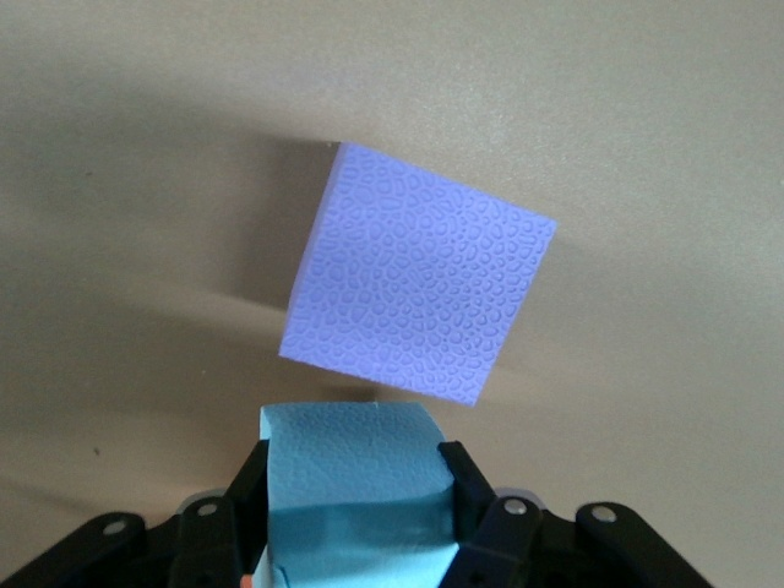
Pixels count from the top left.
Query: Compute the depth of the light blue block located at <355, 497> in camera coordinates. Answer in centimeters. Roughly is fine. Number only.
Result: 12
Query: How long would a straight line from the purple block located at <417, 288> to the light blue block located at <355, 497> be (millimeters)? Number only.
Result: 56
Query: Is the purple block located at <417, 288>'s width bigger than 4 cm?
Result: Yep
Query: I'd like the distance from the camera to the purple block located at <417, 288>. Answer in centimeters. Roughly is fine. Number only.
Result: 12
